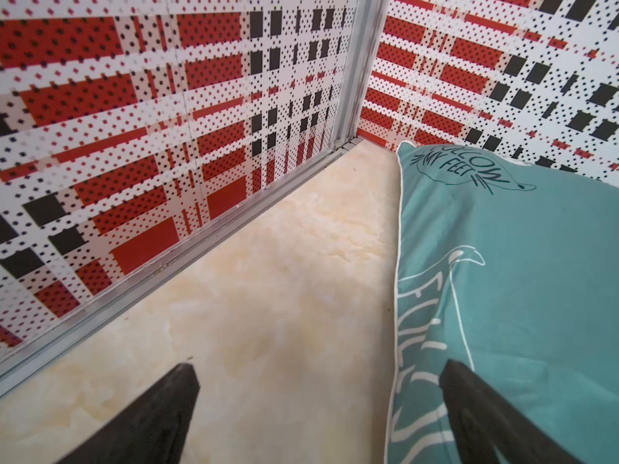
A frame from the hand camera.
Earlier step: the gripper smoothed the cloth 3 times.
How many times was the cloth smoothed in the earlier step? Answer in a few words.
3 times

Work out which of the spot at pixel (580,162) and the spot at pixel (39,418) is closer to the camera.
the spot at pixel (39,418)

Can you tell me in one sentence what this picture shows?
Two dark gripper fingers reach over a cream, marble-look surface where a teal printed cloth lies, with red, black and white plaid panels around it.

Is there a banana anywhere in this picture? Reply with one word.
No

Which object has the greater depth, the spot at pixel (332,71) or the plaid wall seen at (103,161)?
the spot at pixel (332,71)

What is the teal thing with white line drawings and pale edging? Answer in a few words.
A piece of printed fabric

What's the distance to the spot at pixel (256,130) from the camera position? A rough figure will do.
around 35 centimetres

